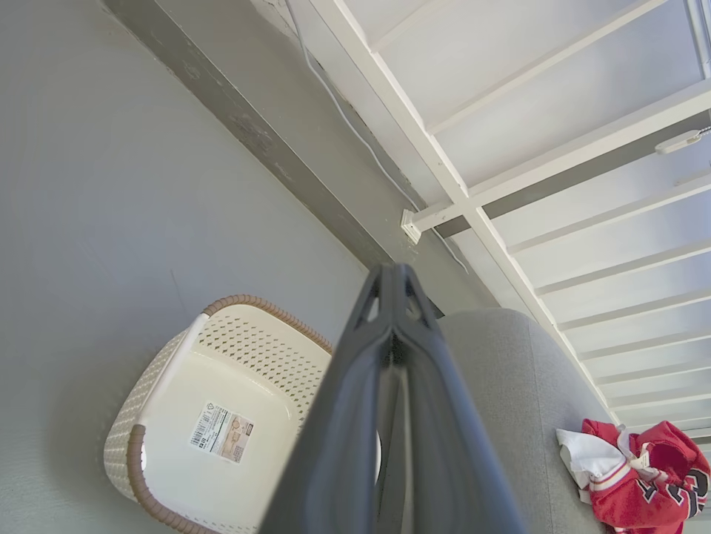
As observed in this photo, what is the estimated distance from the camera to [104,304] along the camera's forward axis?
439mm

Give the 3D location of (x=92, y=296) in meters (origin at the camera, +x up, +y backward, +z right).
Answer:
(-0.034, -0.433, -0.304)

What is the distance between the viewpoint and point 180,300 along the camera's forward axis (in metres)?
0.508

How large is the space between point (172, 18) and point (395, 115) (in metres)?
0.399

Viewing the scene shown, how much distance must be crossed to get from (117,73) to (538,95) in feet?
2.816

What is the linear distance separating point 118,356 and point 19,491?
0.146 meters

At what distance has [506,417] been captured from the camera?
534 millimetres

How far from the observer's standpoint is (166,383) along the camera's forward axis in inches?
12.08

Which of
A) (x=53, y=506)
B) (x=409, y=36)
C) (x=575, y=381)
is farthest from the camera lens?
(x=409, y=36)

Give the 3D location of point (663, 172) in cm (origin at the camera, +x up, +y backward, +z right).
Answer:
(23.8, -83.9, 77.9)

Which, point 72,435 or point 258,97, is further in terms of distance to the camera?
point 258,97

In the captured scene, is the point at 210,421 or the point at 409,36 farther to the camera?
the point at 409,36

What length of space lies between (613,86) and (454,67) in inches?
14.70

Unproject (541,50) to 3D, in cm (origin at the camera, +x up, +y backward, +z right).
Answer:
(48.7, -76.1, 41.7)

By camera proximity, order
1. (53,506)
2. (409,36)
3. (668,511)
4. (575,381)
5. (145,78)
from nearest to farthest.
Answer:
1. (53,506)
2. (668,511)
3. (145,78)
4. (575,381)
5. (409,36)

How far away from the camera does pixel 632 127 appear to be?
621 millimetres

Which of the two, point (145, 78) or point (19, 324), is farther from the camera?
point (145, 78)

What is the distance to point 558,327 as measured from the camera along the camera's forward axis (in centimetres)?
110.6

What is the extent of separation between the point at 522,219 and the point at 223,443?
3.096 ft

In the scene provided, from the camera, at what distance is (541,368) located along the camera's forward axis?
585mm

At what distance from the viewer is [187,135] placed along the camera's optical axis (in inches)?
23.29

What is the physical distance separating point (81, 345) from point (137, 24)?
48.4 centimetres

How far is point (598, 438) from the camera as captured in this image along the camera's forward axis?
0.495 m
